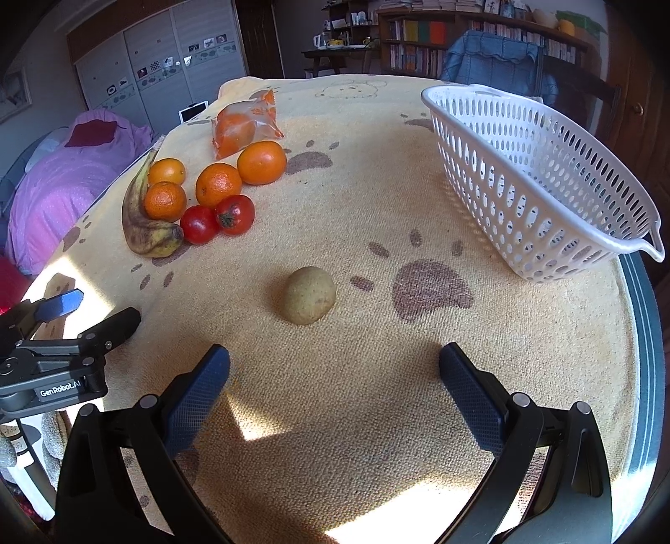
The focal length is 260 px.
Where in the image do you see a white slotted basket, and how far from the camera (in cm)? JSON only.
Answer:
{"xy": [539, 176], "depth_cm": 17.3}

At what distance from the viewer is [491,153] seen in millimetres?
84

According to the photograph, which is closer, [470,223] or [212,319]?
[212,319]

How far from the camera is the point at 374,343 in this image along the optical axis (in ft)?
0.392

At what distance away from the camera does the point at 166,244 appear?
149 millimetres

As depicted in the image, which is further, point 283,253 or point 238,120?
point 238,120

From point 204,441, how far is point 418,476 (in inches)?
3.89

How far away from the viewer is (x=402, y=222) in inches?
6.47

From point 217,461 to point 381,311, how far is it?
0.113 m

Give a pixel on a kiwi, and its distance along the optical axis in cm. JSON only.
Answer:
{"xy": [310, 295], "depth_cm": 11.7}

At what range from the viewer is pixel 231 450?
0.092m

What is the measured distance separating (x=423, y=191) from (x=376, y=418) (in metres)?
0.158

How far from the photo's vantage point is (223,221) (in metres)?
0.158

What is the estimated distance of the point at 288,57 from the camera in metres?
3.554

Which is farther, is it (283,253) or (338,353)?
(283,253)

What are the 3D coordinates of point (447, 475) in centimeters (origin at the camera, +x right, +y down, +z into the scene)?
(4.9, 8.6, 7.7)

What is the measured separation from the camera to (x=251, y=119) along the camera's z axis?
23.3 cm

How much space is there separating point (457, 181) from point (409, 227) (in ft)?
0.147

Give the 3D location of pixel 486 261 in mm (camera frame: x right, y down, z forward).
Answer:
(96, -8, 140)
